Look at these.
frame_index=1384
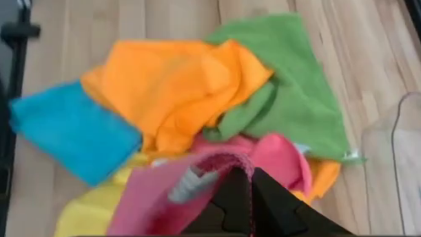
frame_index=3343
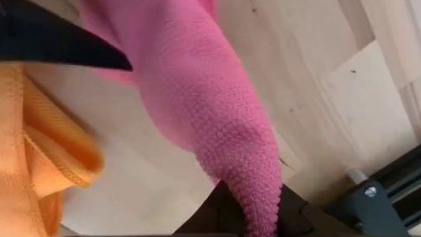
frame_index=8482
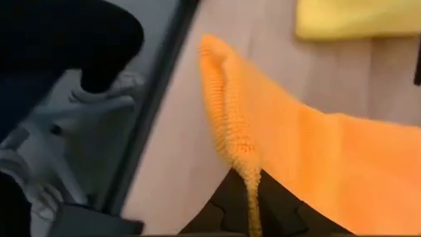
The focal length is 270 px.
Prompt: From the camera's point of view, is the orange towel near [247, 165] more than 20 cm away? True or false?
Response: false

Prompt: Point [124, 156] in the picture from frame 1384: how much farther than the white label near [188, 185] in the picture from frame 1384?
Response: 27.1 cm

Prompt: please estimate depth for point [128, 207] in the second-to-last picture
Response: 22.5 cm

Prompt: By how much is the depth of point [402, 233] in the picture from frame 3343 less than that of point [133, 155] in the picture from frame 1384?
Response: 15.6 cm

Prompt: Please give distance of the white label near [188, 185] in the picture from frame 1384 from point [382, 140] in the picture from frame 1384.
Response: 45.1 cm

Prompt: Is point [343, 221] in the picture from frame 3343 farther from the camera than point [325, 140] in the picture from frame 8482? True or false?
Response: true

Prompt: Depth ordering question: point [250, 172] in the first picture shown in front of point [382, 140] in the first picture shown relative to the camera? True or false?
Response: true

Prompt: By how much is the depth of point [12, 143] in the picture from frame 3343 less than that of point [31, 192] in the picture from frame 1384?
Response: 24.4 cm

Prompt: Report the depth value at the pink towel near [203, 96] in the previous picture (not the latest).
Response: 8.7 cm

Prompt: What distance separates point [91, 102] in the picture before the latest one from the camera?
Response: 18.4 cm

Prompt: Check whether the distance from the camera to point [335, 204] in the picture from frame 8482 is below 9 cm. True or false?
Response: false

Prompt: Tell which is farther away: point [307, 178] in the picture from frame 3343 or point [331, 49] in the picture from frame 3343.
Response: point [307, 178] in the picture from frame 3343

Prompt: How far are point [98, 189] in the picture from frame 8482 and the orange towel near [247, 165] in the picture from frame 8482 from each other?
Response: 13.8 cm

